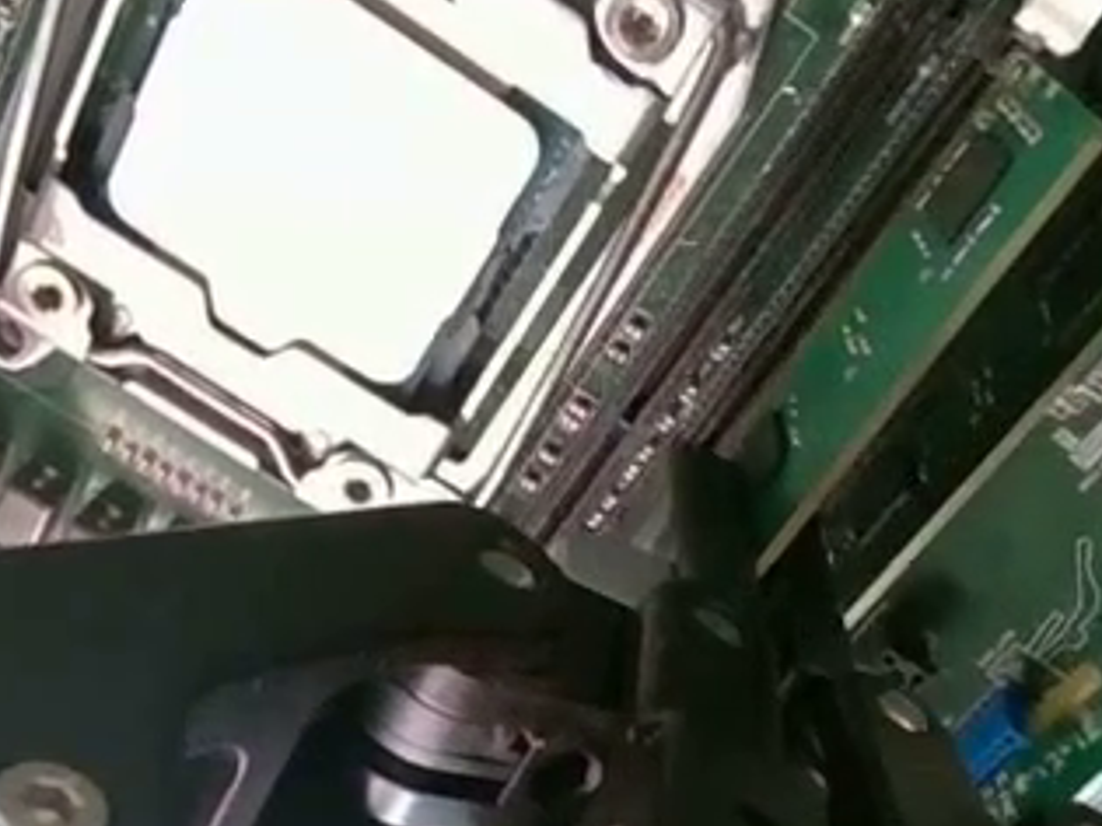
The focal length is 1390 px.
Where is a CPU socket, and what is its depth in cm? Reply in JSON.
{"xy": [393, 110], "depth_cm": 15.8}
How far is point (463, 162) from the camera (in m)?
0.16
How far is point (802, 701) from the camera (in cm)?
13.4
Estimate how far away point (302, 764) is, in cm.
10.8
